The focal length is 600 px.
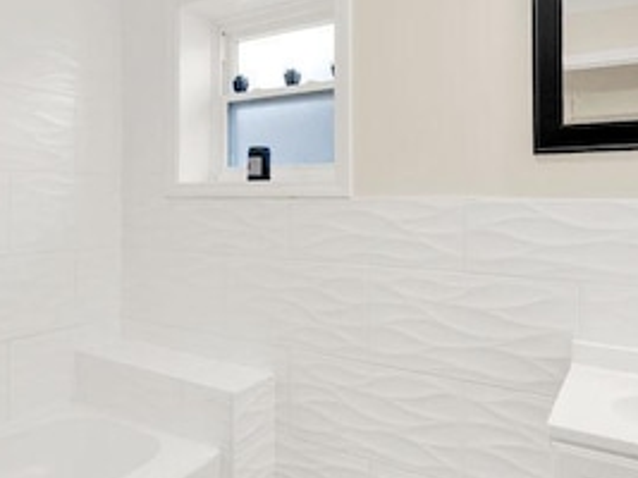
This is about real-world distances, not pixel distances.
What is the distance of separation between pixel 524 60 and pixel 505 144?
0.81 ft

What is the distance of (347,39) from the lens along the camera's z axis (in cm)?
205

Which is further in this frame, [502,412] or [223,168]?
[223,168]

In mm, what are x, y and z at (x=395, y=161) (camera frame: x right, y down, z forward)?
(236, -267, 2006)

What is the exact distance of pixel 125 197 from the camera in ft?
8.66

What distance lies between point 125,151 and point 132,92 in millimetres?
274

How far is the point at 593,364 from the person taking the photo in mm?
1732

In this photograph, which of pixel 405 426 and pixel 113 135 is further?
pixel 113 135

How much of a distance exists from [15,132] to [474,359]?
181 centimetres

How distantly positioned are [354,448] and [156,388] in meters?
0.74

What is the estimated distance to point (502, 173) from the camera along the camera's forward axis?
6.03 feet

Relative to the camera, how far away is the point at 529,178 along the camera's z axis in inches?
71.1

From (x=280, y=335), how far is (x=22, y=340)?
100cm

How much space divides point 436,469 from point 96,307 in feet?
4.89

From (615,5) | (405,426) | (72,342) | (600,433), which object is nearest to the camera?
(600,433)

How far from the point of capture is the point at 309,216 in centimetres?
215

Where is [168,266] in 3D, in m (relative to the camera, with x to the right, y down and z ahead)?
(-0.66, 0.11, 2.51)

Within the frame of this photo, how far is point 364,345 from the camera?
81.3 inches

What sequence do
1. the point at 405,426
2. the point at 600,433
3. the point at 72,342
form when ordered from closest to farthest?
the point at 600,433 → the point at 405,426 → the point at 72,342

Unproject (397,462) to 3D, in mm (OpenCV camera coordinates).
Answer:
(232, 705, 2050)

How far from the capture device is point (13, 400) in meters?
2.21

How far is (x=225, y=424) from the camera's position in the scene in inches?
81.3

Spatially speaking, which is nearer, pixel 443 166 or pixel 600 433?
pixel 600 433
